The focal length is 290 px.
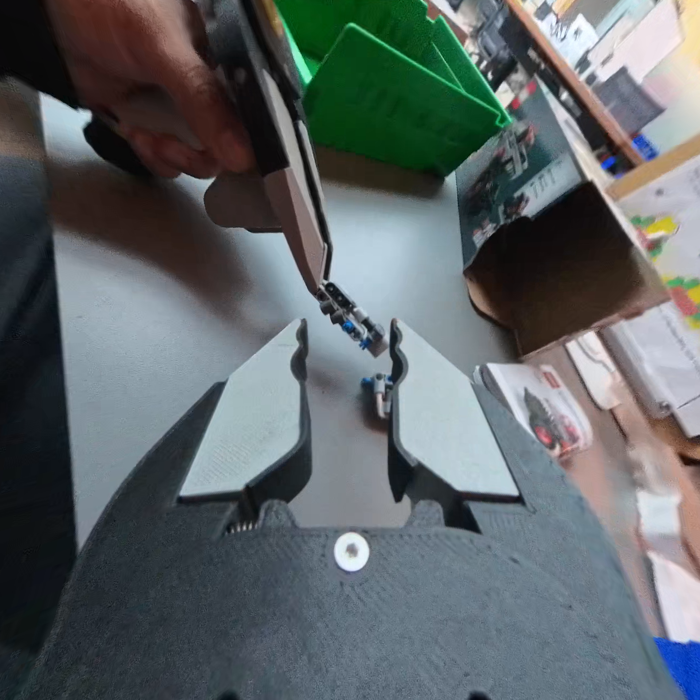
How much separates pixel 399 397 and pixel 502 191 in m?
0.383

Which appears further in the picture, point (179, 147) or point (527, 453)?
point (179, 147)

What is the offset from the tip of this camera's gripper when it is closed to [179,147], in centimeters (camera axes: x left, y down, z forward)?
(9.6, -10.1, 1.3)

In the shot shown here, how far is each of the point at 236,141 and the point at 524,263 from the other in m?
0.394

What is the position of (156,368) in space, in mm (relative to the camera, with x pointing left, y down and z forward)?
(104, 10, 158)

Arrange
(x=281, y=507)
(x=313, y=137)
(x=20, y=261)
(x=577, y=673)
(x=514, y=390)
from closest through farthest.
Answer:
1. (x=577, y=673)
2. (x=281, y=507)
3. (x=20, y=261)
4. (x=514, y=390)
5. (x=313, y=137)

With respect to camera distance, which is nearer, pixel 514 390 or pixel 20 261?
pixel 20 261

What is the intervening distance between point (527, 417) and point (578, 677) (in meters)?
0.263

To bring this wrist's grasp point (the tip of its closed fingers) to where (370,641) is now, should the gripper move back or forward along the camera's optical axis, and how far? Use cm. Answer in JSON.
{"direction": "back", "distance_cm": 11.2}

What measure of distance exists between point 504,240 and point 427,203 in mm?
141

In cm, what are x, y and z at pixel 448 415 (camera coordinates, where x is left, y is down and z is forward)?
(-2.7, 1.8, 8.2)

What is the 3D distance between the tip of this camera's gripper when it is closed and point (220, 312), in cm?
9.1

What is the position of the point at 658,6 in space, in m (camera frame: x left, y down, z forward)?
(-2.671, -2.977, 2.545)

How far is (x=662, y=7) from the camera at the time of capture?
8.397 feet

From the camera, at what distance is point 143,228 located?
186mm

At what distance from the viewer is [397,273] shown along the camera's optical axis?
0.989ft

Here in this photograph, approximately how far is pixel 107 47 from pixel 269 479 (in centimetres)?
19.8

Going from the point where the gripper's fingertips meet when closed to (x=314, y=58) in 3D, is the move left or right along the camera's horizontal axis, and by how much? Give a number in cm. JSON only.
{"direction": "left", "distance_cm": 4.7}

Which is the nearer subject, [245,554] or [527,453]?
[245,554]

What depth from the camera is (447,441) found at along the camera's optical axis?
74 mm

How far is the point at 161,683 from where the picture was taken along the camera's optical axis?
37mm

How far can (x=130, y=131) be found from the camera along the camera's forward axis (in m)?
0.163

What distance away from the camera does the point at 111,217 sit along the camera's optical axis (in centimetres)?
17.9

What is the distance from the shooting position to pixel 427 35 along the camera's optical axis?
444mm

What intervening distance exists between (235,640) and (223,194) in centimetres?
18.3

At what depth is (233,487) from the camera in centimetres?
6.3

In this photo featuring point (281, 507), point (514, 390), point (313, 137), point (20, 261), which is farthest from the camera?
point (313, 137)
